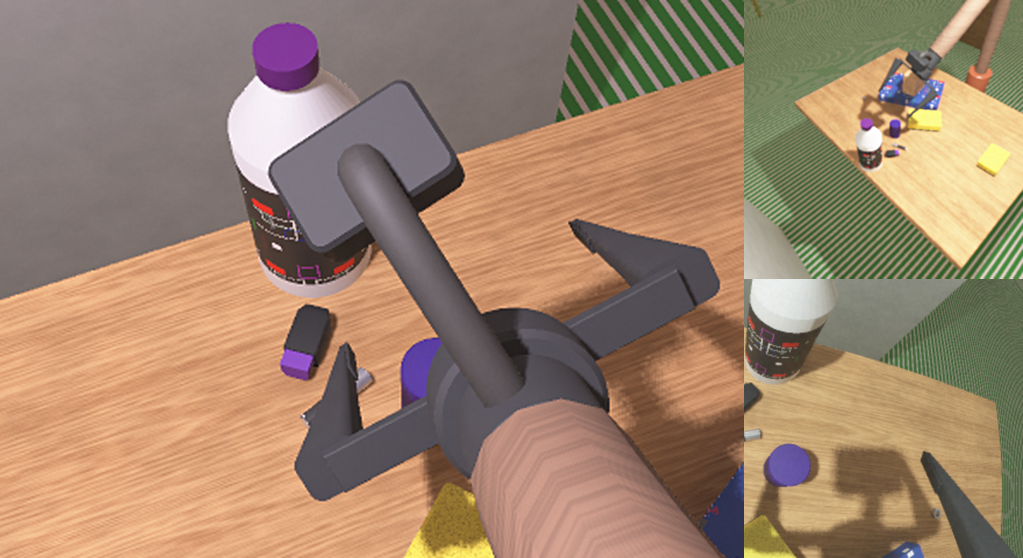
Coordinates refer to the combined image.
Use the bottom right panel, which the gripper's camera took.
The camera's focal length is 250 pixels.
- straight-line distance the cylinder at [787, 466] to the nut at [934, 513]: 20.9cm
- distance camera to the cylinder at [787, 466]: 18.9cm
- the point at [950, 358] depth estimate: 164.7cm
- farther target (the point at [840, 516], the nut at [934, 513]): The nut at [934, 513]
- camera range to the bottle at [791, 303]: 15.0cm
- foreground pick, the point at [831, 548] vs the point at [781, 294]: The point at [781, 294]
